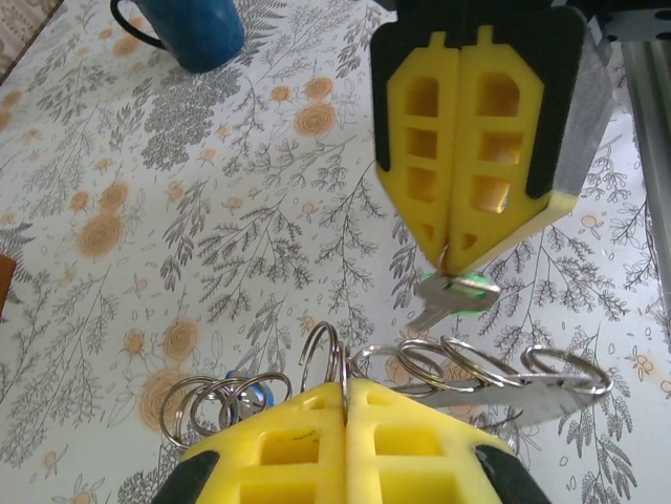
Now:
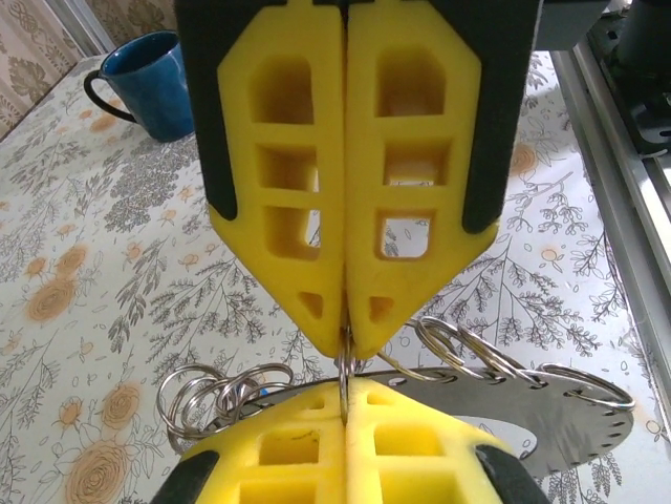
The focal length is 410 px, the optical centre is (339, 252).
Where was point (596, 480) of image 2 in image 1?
[610, 427]
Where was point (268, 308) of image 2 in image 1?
[315, 256]
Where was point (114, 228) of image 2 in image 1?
[153, 165]
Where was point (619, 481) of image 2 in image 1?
[630, 429]
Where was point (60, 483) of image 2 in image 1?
[134, 402]
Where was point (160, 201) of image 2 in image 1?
[197, 139]
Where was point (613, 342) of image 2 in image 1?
[641, 310]
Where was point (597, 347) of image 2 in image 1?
[625, 313]
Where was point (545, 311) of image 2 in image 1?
[580, 276]
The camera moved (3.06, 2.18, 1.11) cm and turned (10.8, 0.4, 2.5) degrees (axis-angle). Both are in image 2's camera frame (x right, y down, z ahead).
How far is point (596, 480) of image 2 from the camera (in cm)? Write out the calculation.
Same point in image 1: (610, 427)
Lens distortion: small
Without the rotation = (610, 427) rotated by (-10.8, -0.4, -2.5) degrees = (644, 513)
Parallax in x = 644 - 596 = 48 px
Pixels from centre = 644 - 339 = 305 px
Depth = (focal length * move right - pixels from centre * move ahead) / parallax = (410 * 3.06 - 305 * 1.11) / 48 = (1254.6 - 338.55) / 48 = 916.05 / 48 = 19.1 cm
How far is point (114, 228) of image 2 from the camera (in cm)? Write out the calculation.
Same point in image 1: (153, 165)
Lens distortion: small
Without the rotation = (153, 165) rotated by (-10.8, -0.4, -2.5) degrees = (151, 251)
Parallax in x = 151 - 114 = 37 px
Pixels from centre = 151 - 339 = -188 px
Depth = (focal length * move right - pixels from centre * move ahead) / parallax = (410 * 3.06 - (-188) * 1.11) / 37 = (1254.6 - (-208.68)) / 37 = 1463.28 / 37 = 39.5 cm
